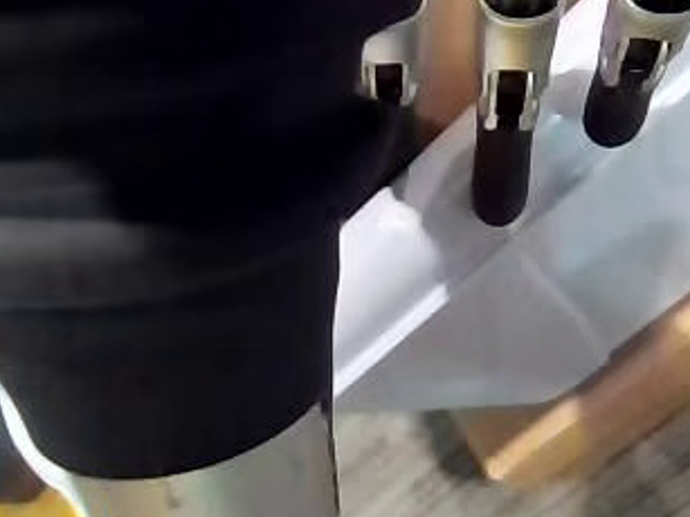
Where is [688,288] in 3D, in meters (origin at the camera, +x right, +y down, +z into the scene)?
(0.216, 0.018, 0.406)

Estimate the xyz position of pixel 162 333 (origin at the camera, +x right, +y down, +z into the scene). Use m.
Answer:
(-0.016, 0.007, 0.060)

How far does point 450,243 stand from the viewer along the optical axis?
0.20m

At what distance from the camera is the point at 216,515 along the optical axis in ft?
0.23

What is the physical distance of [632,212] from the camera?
0.812 ft

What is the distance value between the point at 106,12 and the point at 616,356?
0.44m

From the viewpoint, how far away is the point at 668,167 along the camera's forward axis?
23.4 cm

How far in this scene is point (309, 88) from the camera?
0.188ft

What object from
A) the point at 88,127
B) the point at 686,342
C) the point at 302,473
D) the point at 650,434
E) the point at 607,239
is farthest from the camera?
the point at 650,434

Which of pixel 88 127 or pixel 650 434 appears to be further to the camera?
pixel 650 434

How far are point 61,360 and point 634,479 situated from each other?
0.62 m

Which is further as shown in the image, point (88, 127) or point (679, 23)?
point (679, 23)

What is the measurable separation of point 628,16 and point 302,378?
9.8 centimetres

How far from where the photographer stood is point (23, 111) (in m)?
0.05

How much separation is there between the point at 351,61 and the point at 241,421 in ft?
0.12

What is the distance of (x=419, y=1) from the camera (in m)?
0.06

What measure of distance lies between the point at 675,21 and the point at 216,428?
108 mm

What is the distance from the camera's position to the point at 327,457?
0.262 feet

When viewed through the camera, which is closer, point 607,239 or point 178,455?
point 178,455

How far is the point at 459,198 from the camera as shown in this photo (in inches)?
7.63

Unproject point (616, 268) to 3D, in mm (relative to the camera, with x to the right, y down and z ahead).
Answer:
(124, 4, 299)

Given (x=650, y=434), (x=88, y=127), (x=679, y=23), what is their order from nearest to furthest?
1. (x=88, y=127)
2. (x=679, y=23)
3. (x=650, y=434)

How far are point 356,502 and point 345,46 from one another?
73.9 cm
